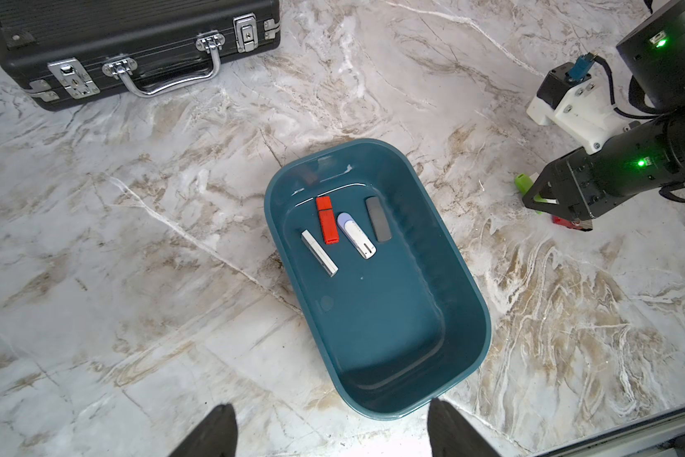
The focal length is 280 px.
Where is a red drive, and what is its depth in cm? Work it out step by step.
Position in the image: (322, 201)
Edges: (322, 196), (332, 243)
Apparent span = sqrt((332 - 322)^2 + (243 - 196)^2) = 48 px
Actual span ≈ 5.4 cm
Distance from the camera = focal length * actual span / apparent span = 280 * 5.4 / 48 = 31.5 cm
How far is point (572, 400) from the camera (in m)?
0.324
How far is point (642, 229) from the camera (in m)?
0.401
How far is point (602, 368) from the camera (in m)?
0.339
